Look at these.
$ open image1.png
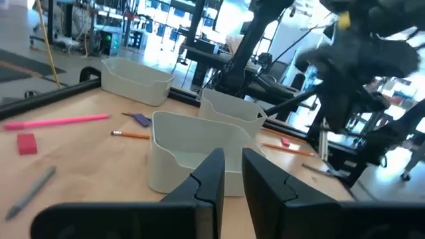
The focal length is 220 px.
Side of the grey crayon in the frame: left.
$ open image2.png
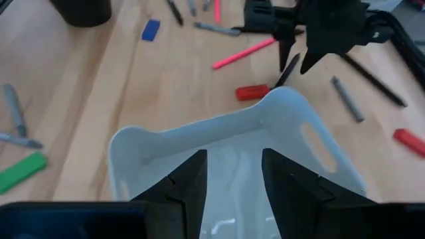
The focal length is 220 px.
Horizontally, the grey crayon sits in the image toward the right.
